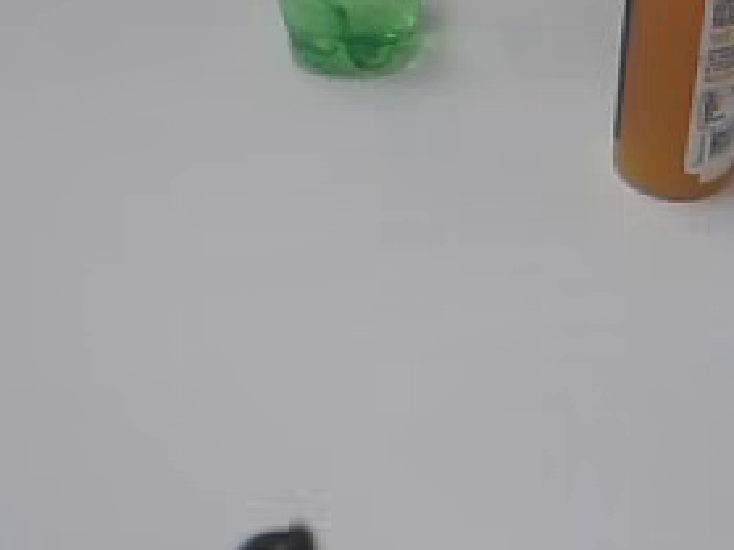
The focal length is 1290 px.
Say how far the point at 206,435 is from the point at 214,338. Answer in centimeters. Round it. 4 cm
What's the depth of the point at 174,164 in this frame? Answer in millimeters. 541 mm
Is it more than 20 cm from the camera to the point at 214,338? Yep
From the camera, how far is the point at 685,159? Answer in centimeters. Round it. 50 cm
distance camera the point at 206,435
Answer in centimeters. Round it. 44 cm
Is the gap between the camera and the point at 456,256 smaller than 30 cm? Nope
